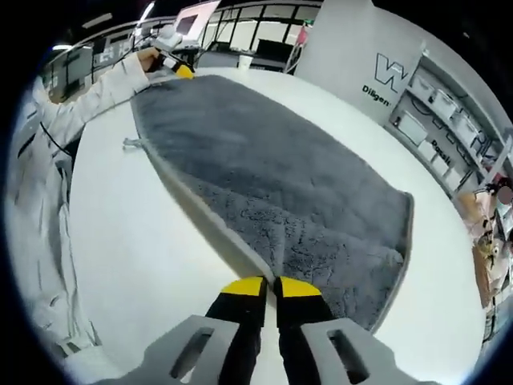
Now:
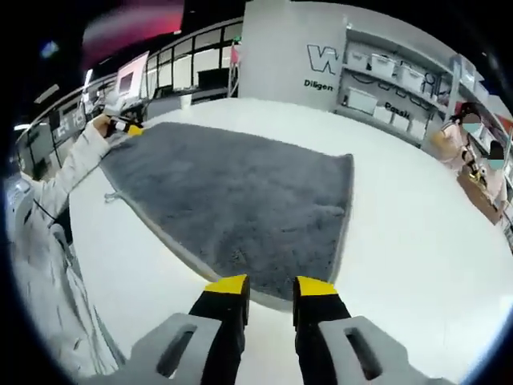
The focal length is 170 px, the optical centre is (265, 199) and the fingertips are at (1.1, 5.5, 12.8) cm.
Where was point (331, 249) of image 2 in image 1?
[382, 297]
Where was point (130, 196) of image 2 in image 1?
[157, 149]
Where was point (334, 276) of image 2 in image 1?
[377, 325]
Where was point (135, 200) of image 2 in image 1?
[162, 158]
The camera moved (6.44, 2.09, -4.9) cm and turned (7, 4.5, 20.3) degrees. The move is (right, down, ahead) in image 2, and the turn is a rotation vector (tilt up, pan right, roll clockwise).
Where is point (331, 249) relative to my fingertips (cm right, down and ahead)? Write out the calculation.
Same point in image 1: (382, 297)
Lens distortion: too large to triangulate
Depth ≈ 17.3 cm
Right of the camera ≈ 7.3 cm
Down from the camera ≈ 5.6 cm
From the fingertips = (right, down, depth) - fingertips = (7.3, 5.6, 17.3) - (1.1, 5.5, 12.8) = (6.2, 0.1, 4.5) cm
Would closing now pinch that exact spot? no
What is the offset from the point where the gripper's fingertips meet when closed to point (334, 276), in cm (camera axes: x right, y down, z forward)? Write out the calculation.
Same point in image 1: (377, 325)
Lens distortion: too large to triangulate
Depth ≈ 15.1 cm
Right of the camera ≈ 7.1 cm
Down from the camera ≈ 7.8 cm
From the fingertips = (right, down, depth) - fingertips = (7.1, 7.8, 15.1) - (1.1, 5.5, 12.8) = (6.0, 2.3, 2.3) cm
Would closing now pinch that exact spot? no
